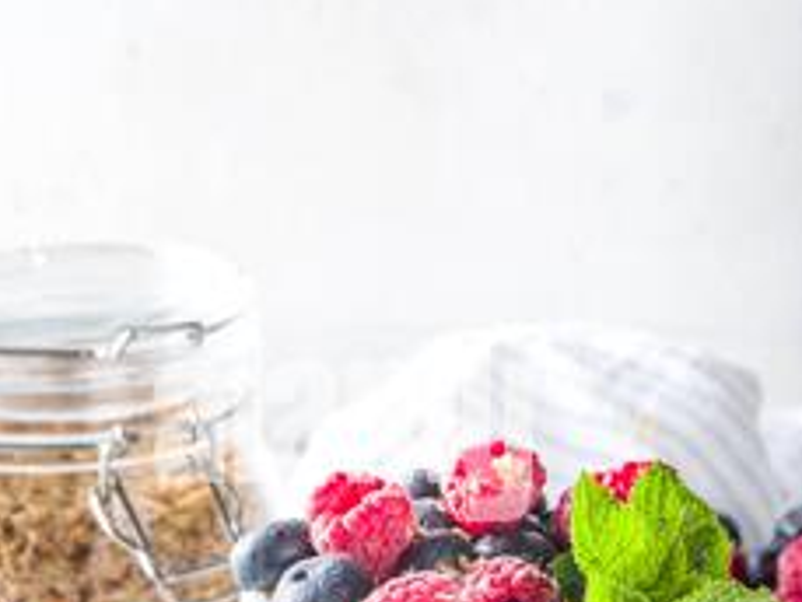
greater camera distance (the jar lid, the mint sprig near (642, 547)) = jar lid
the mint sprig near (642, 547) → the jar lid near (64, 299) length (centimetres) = 30.7
